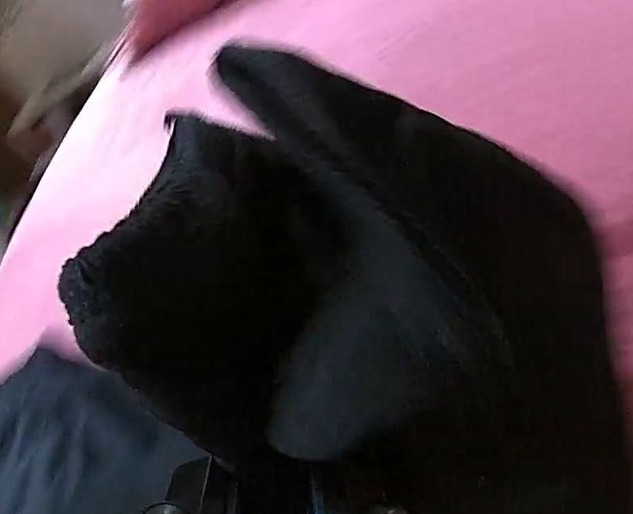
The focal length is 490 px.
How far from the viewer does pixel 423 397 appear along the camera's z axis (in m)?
0.101

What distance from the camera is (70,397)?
27.6cm

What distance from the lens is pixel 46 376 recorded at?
0.971 feet

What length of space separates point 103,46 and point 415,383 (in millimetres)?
1816

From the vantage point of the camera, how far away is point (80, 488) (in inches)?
9.34

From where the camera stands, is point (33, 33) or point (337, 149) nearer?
point (337, 149)

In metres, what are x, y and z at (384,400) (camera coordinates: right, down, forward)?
(0.015, 0.030, 0.100)

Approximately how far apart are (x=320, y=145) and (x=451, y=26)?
15.34 inches

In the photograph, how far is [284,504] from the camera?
96 millimetres

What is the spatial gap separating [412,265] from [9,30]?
2012 mm

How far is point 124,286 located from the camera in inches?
3.37

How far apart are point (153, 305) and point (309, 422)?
0.132ft

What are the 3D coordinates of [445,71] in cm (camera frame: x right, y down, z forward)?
(10.8, -15.2, 37.5)

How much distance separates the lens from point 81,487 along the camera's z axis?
237mm

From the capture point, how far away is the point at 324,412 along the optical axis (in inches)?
3.91

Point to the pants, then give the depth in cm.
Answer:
[354,292], 11.1 cm

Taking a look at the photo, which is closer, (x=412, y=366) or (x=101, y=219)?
(x=412, y=366)

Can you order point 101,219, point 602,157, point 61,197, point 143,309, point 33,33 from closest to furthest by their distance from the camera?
point 143,309 < point 602,157 < point 101,219 < point 61,197 < point 33,33
